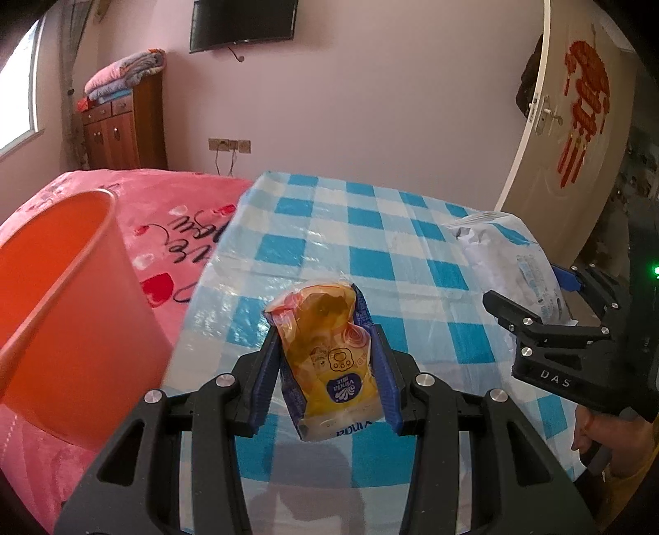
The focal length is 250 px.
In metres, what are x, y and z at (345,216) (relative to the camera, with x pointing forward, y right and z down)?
(0.391, 0.031, -0.082)

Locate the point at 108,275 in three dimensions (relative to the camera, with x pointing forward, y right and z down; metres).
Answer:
(0.111, -0.131, 0.004)

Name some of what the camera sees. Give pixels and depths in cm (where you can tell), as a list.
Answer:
- orange bin [62,296]
- yellow tissue packet [330,362]: 11.0 cm
- pink bed [173,222]: 51.0 cm
- checkered worktop [371,247]: 34.1 cm

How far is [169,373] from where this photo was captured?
16.7 cm

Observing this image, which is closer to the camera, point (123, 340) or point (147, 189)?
point (123, 340)

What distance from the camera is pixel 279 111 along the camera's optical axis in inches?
50.97

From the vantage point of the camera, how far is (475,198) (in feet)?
4.520

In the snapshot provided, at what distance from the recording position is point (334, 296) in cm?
12.2

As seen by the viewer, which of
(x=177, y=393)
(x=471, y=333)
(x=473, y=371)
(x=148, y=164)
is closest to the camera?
(x=177, y=393)

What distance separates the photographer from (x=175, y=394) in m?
0.156

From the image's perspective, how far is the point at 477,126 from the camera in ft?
3.573

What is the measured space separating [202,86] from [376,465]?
6.387 feet

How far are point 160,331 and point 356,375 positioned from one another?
19.6cm

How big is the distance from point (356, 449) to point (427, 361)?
0.110 metres

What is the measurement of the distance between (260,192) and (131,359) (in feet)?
1.083

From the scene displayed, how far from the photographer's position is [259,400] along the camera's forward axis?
7.2cm

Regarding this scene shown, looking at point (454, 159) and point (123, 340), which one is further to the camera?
point (454, 159)

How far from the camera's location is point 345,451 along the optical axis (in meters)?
0.150
